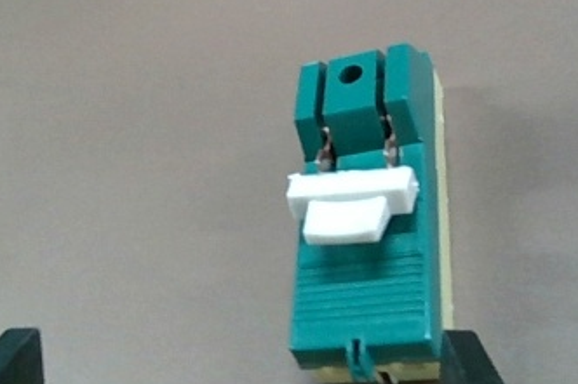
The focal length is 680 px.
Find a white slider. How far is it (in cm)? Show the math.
Location: (349, 205)
Edge pixels: (291, 211), (414, 202)
Span in the image = √((414 - 291)² + (211 - 202)²) = 123 px
Physical span ≈ 3.8 cm
Depth = focal length · physical span / span in the image = 680 · 3.8 / 123 = 21.0 cm
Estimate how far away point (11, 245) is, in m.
0.32
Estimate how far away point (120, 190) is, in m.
0.31
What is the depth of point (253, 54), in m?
0.34
